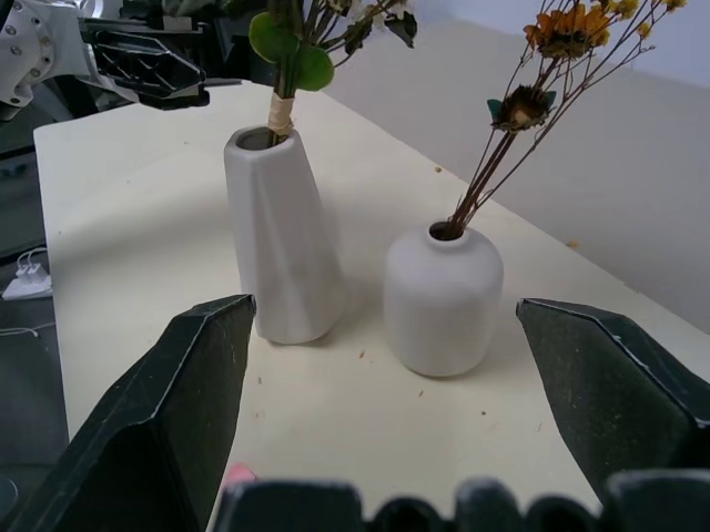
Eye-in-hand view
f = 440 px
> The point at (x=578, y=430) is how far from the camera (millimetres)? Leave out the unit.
79
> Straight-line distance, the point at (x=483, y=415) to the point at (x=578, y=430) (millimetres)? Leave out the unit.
211
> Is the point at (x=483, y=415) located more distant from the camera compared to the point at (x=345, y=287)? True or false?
false
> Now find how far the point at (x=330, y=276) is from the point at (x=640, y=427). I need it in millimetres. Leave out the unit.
241
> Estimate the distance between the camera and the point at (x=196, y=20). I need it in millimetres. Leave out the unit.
254
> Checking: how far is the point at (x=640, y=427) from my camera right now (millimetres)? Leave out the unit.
64
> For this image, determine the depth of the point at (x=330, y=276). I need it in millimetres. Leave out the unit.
298
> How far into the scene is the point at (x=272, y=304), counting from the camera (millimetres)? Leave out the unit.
295
